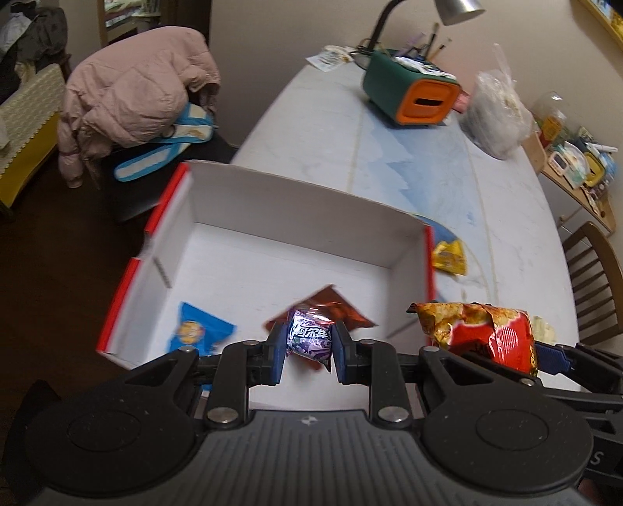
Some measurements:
Question: how far away is the white box located at (296, 202) from the camera in this shot
Answer: 12.2 in

Question: What's the depth to the dark red packet located at (339, 308)?
Answer: 11.4 in

Question: Work out how far the spot at (224, 150) is from the blue packet located at (199, 329).
Answer: 29.3 in

Question: Is the blue packet located at (199, 329) nearer the camera than the spot at (267, 302) is?
Answer: Yes

Question: Checking: how far is the spot at (213, 195) from my camera right now?
Answer: 12.3 in

Question: Give me the range from the camera to the small purple snack packet located at (310, 338).
Answer: 5.8 in

Question: Is the spot at (318, 110) or the spot at (430, 370) the nearer one?
Answer: The spot at (430, 370)

Question: What's the range from the camera to the spot at (219, 37)?
Answer: 34.1 in

